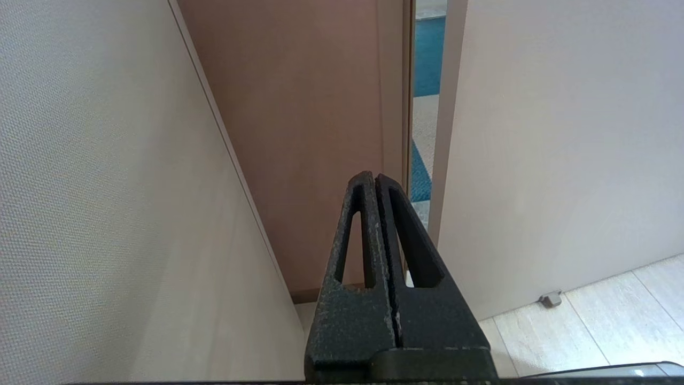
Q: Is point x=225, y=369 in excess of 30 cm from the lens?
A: Yes
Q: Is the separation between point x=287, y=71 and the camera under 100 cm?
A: Yes
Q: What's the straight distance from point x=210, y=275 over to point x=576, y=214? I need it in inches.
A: Around 26 in
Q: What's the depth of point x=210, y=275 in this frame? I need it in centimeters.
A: Around 43 cm
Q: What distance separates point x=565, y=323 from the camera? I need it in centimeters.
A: Around 82 cm
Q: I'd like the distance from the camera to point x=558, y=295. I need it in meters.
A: Around 0.84 m
